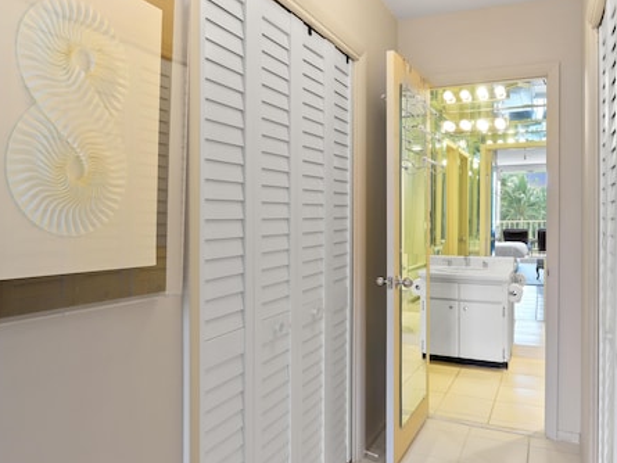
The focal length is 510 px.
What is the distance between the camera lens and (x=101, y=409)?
1140mm

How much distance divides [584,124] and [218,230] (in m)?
1.97

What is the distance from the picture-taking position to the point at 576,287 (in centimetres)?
278

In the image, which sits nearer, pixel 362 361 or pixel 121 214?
pixel 121 214

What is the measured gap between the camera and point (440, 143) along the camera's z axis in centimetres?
336

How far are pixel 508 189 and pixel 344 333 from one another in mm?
5398

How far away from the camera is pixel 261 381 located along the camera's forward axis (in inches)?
70.0

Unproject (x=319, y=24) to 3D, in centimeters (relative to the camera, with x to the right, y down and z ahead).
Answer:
(5, -87, 214)

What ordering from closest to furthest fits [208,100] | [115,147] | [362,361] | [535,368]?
1. [115,147]
2. [208,100]
3. [362,361]
4. [535,368]

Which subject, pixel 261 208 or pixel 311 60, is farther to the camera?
pixel 311 60

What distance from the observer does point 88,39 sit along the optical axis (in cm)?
104

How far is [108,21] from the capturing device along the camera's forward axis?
1.09 m

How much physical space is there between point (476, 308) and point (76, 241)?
142 inches

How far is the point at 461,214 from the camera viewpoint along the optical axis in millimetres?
5275

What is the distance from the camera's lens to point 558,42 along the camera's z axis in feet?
9.31

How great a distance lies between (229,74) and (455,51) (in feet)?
6.57

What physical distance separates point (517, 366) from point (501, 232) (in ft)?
10.8

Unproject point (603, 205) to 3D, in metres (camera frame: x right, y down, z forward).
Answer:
(1.09, -0.09, 1.81)

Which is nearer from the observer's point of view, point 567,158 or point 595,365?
point 595,365

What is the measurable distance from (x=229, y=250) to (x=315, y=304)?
0.69 m

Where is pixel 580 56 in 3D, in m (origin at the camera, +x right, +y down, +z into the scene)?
(1.53, -0.98, 2.77)

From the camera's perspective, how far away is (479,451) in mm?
2668

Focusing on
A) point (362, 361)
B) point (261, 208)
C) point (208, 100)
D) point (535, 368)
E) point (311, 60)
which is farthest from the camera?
point (535, 368)
